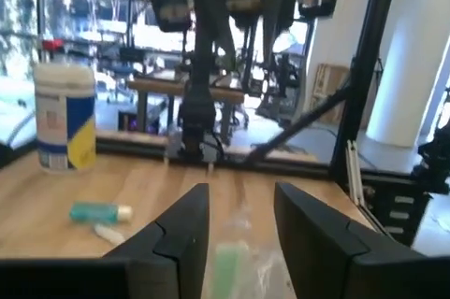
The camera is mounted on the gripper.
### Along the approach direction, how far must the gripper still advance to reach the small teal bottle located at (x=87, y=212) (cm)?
Roughly 29.7 centimeters.

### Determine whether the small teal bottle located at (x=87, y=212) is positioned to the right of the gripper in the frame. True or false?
False.

